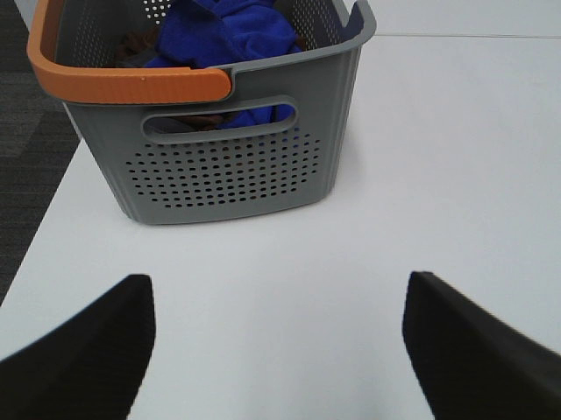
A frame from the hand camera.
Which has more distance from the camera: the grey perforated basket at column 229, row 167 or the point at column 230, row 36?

the point at column 230, row 36

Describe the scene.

A grey plastic basket with an orange section on its rim sits on a plain white surface. It holds crumpled fabric, including a bright blue piece and some darker, brownish material. Dark gripper fingers show at the bottom of the view, and a dark floor is visible at the left.

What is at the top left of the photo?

It is a grey plastic laundry basket with an orange section on its rim.

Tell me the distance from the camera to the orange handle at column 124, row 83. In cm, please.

~29.3cm

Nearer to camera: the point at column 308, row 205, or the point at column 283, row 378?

the point at column 283, row 378

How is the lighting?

Bright and fairly even.

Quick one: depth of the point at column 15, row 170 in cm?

~147.6cm

